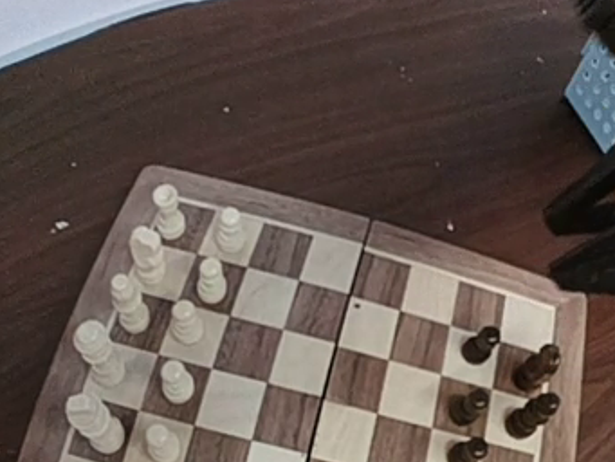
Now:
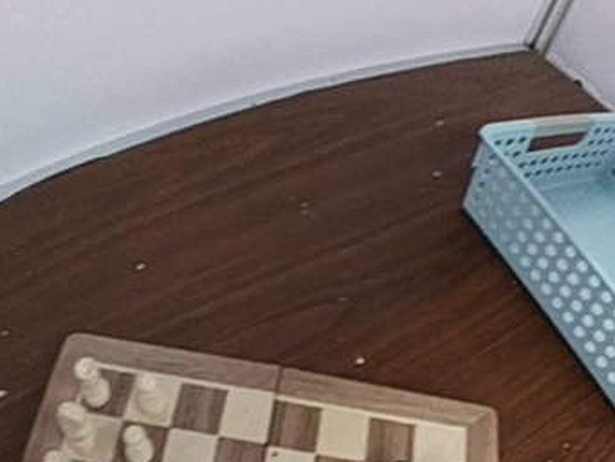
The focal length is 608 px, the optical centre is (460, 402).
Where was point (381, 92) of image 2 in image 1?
out of view
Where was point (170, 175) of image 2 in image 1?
[264, 26]
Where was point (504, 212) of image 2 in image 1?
[609, 103]
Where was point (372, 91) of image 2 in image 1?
out of view
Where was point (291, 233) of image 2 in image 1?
[387, 94]
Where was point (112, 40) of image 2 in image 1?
out of view
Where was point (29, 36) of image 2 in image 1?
out of view
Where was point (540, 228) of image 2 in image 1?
out of view
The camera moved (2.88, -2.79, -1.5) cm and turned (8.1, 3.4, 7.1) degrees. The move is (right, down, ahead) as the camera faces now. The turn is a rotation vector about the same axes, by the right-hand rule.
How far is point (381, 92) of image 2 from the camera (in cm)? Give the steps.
In image 1: out of view, so can't triangulate
Depth ≈ 58.1 cm
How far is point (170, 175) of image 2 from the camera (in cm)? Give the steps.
In image 1: (264, 26)
Lens distortion: too large to triangulate
Depth ≈ 44.2 cm
